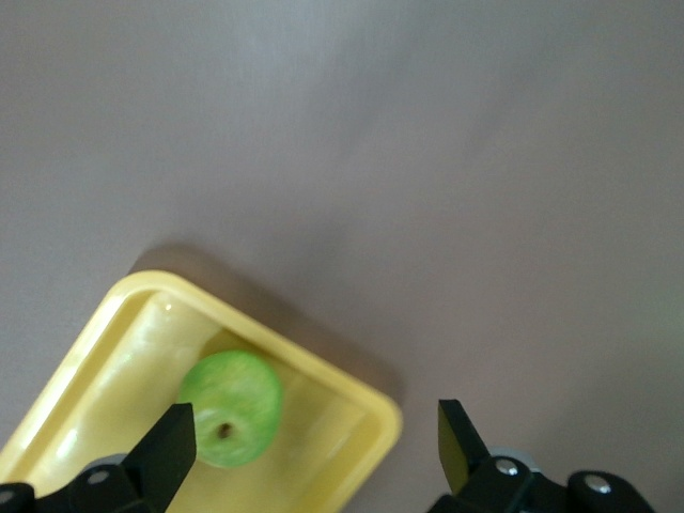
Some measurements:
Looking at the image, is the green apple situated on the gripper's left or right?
The green apple? left.
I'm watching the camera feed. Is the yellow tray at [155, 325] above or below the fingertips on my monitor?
In the image, the yellow tray at [155, 325] is above the fingertips.
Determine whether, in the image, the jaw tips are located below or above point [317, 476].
The jaw tips appear above point [317, 476] in the image.
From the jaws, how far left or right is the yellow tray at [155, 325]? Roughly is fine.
Roughly 14cm left for the yellow tray.
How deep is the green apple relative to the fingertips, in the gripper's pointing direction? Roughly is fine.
12cm along the approach axis.
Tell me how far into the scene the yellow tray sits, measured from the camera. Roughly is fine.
32cm.
